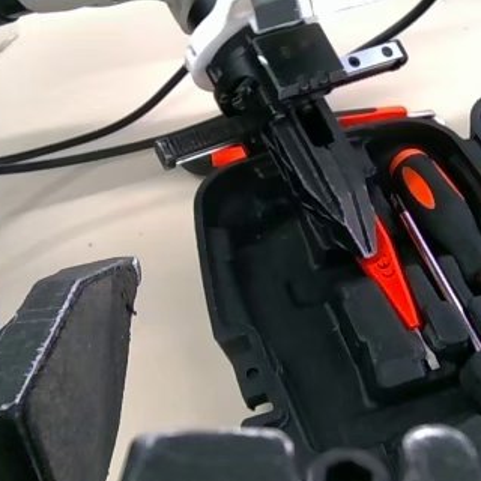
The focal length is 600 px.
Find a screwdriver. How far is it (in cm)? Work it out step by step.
Position in the image: (435, 202)
Opposite edges: (430, 236), (468, 205)
Apparent span = sqrt((468 - 430)^2 + (236 - 205)^2) = 49 px
True span ≈ 2.3 cm
Depth = focal length * true span / apparent span = 600 * 2.3 / 49 = 28.2 cm
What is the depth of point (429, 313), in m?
0.241
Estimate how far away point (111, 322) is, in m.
0.089
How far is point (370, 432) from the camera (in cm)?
22.6
